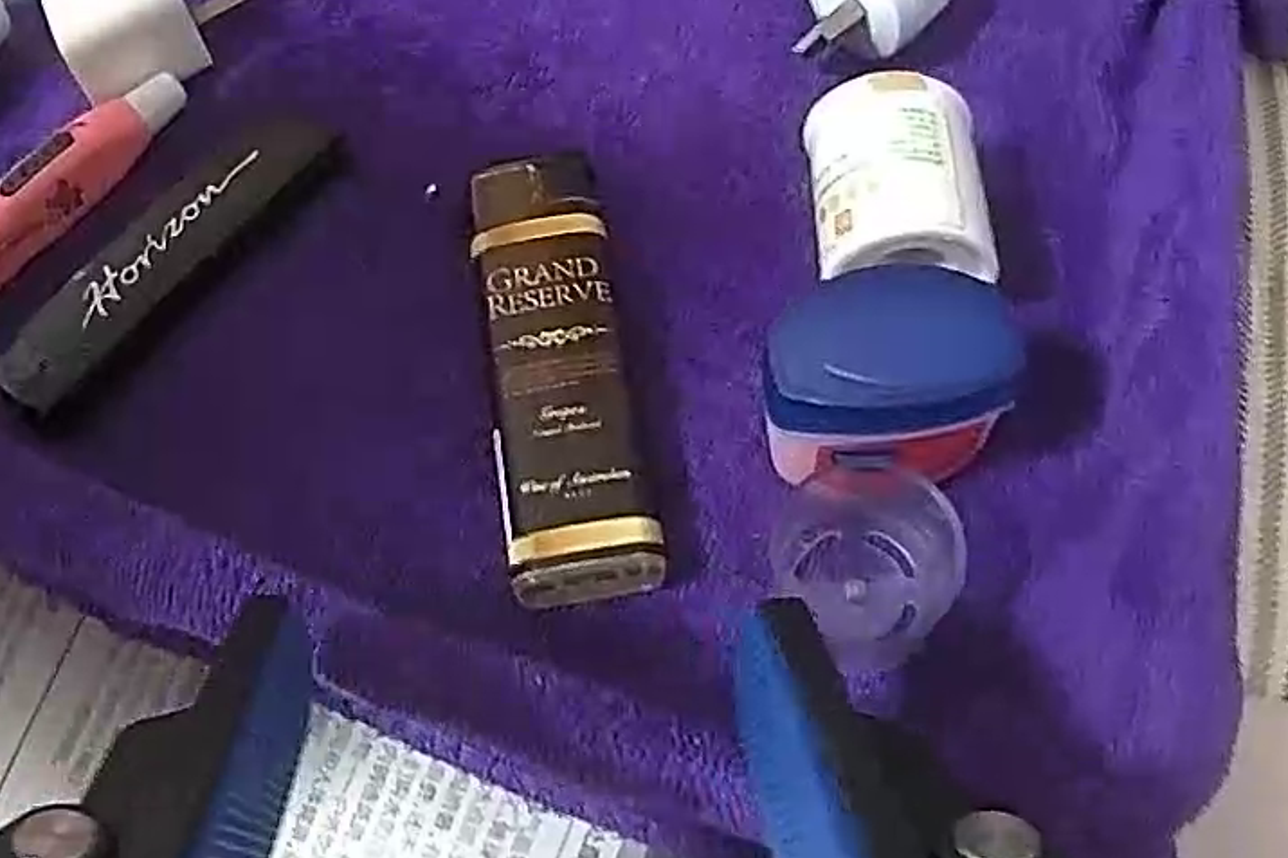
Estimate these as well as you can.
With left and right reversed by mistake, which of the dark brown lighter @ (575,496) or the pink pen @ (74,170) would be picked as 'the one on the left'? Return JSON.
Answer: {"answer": "the dark brown lighter"}
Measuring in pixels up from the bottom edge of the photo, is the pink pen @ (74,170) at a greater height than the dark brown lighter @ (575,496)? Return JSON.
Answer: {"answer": "yes"}
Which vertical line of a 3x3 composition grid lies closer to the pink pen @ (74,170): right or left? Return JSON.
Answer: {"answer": "left"}
